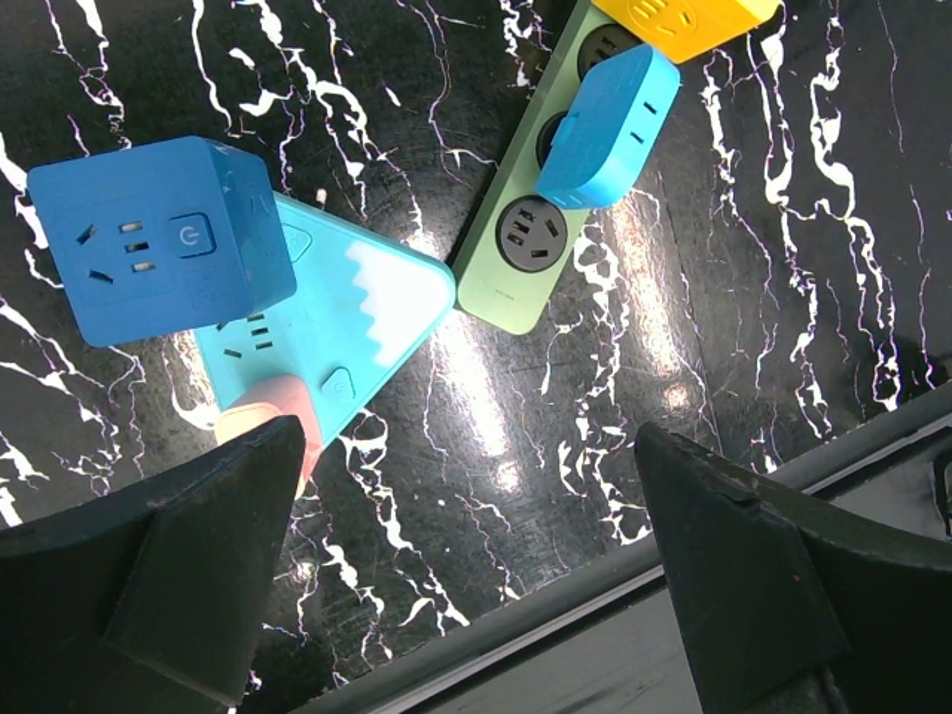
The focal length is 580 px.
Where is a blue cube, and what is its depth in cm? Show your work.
Pixel: (167, 238)
Edges: (55, 260), (277, 214)
Span in pixels = √((277 − 55)² + (260 − 214)²) = 227 px
Real span ≈ 7.7 cm
Depth = focal length × real span / span in pixels = 580 × 7.7 / 227 = 19.7 cm
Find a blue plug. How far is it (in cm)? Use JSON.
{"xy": [603, 142], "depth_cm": 22.8}
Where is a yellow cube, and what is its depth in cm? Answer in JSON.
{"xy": [686, 29], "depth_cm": 25.2}
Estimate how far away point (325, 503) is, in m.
0.31
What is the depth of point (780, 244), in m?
0.36
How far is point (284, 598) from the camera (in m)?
0.31
